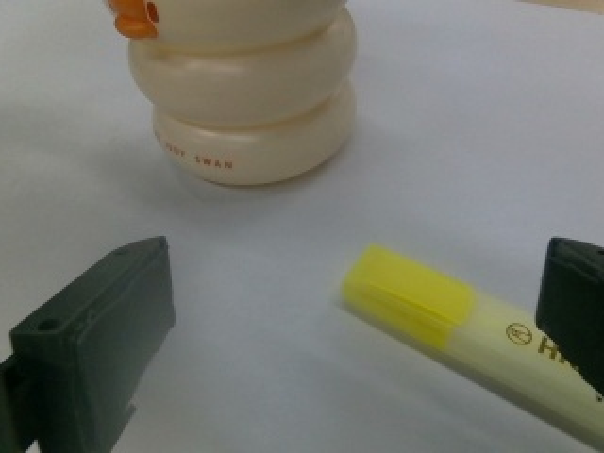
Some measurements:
the yellow highlighter near (x=444, y=312) depth (from camera)	12.9 centimetres.
the spot at pixel (x=435, y=312) depth (from camera)	12.9 centimetres.
the spot at pixel (x=370, y=219) depth (from camera)	17.8 centimetres.
the spot at pixel (x=478, y=129) depth (from camera)	21.7 centimetres.
the spot at pixel (x=304, y=229) depth (from camera)	17.7 centimetres.
the spot at pixel (x=59, y=27) depth (from camera)	35.7 centimetres.
viewer distance to the spot at pixel (x=199, y=397)	13.1 centimetres.
viewer distance to the spot at pixel (x=97, y=219)	19.1 centimetres.
